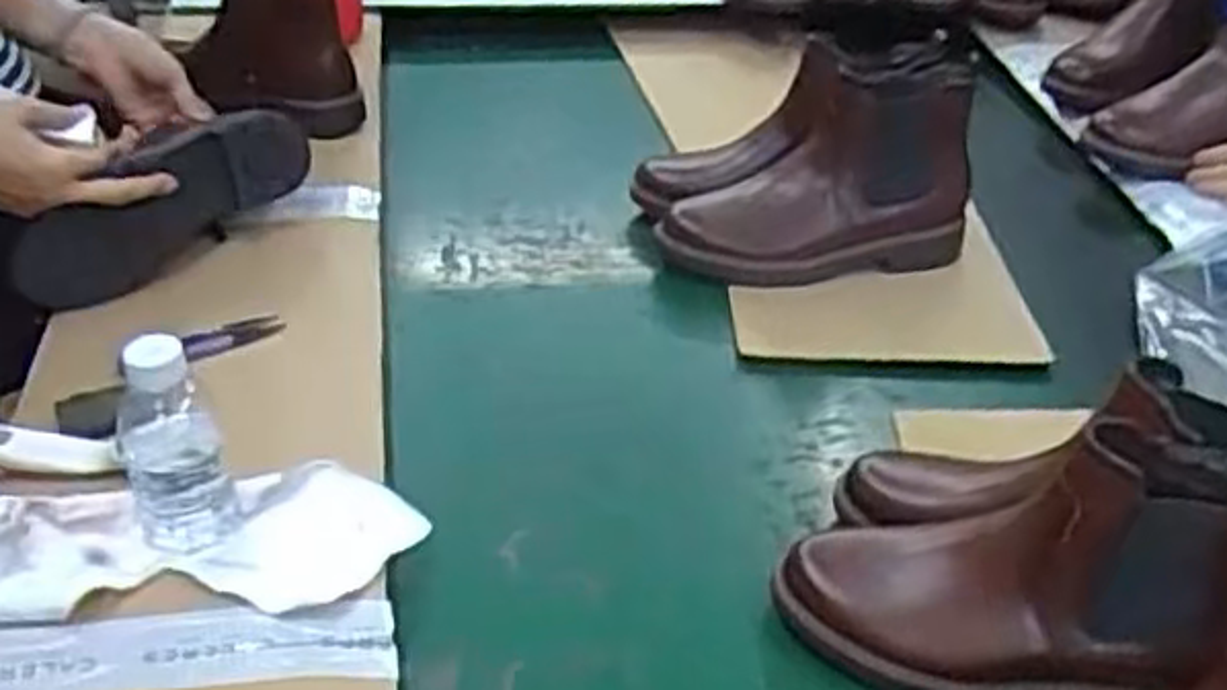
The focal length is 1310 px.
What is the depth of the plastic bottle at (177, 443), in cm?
76.8
